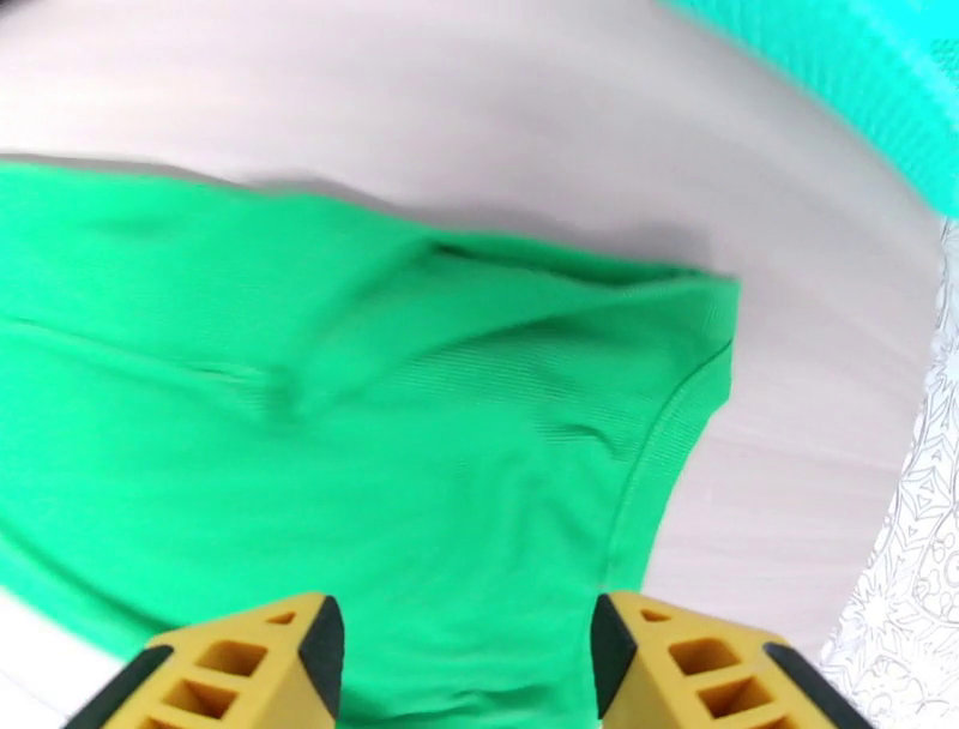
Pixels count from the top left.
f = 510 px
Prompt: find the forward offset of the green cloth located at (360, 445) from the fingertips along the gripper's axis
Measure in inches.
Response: 3.7

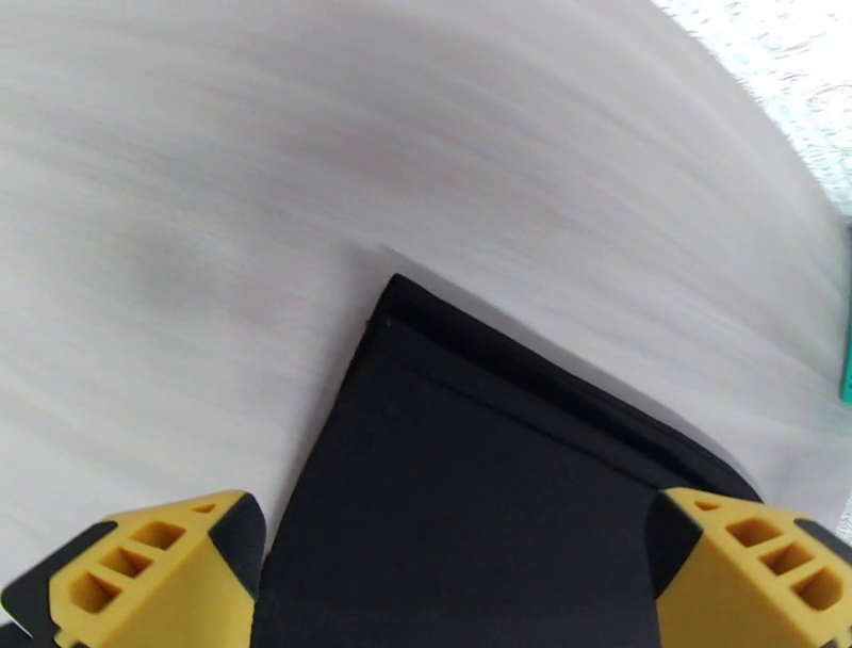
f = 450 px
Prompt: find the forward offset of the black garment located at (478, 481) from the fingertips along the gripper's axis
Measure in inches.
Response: 2.6

